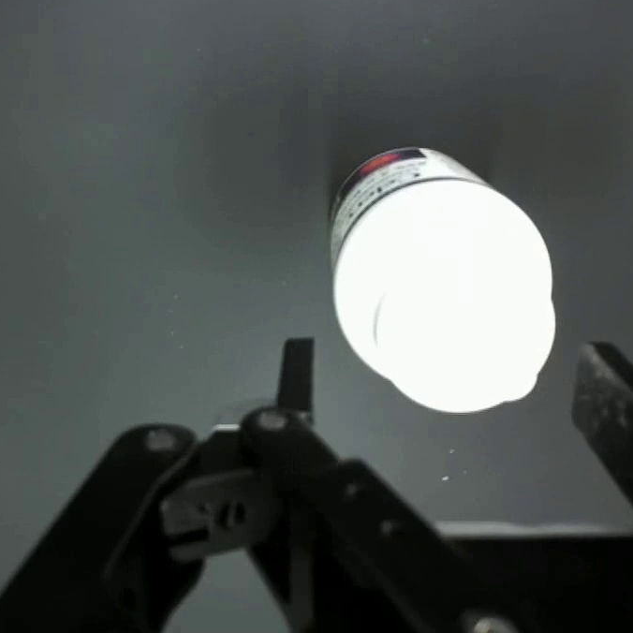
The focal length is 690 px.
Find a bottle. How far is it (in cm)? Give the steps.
Location: (440, 269)
Edges: (333, 286), (552, 274)
Size in the image = sqrt((552 - 333)^2 + (286 - 274)^2) = 219 px
Real size: about 5.3 cm
Distance = focal length * real size / size in the image = 690 * 5.3 / 219 = 16.7 cm
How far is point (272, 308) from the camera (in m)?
0.257
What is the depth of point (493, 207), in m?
0.165
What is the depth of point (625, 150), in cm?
24.1
